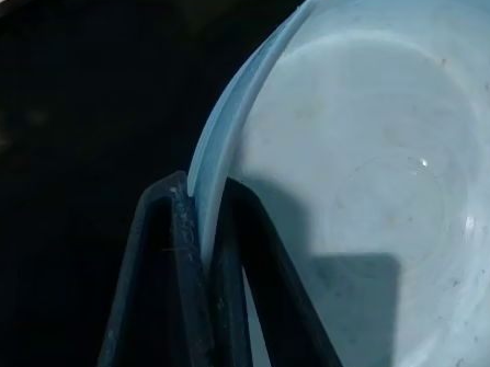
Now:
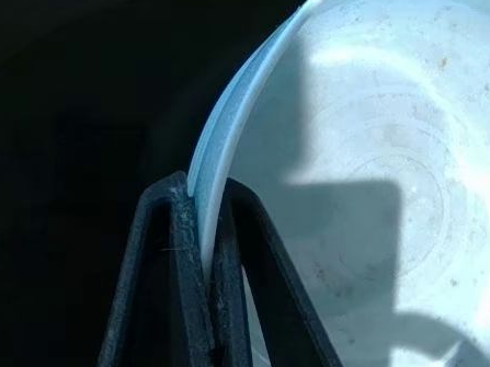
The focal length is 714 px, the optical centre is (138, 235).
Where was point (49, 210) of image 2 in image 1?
[78, 287]
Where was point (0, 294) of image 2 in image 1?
[41, 348]
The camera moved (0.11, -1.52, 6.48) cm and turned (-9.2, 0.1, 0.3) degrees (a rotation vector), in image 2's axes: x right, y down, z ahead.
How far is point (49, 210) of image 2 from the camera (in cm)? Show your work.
Match in image 1: (78, 287)
Lens distortion: small
With the camera's turn undone = (78, 287) rotated by (9.2, -0.1, -0.3) degrees = (77, 172)
Shift in y = 172 − 210 = -38 px
Pixels from centre = 172 − 235 = -63 px
Depth = (focal length × move down − pixels from centre × move ahead) / shift = (714 × (-1.52) − (-63) × 6.48) / (-38) = (-1085.28 − (-408.24)) / (-38) = -677.04 / (-38) = 17.8 cm
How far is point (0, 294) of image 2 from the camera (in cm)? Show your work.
Match in image 1: (41, 348)
Lens distortion: small
With the camera's turn undone = (41, 348) rotated by (9.2, -0.1, -0.3) degrees = (41, 233)
Shift in y = 233 − 294 = -61 px
Pixels from centre = 233 − 235 = -2 px
Depth = (focal length × move down − pixels from centre × move ahead) / shift = (714 × (-1.52) − (-2) × 6.48) / (-61) = (-1085.28 − (-12.96)) / (-61) = -1072.32 / (-61) = 17.6 cm
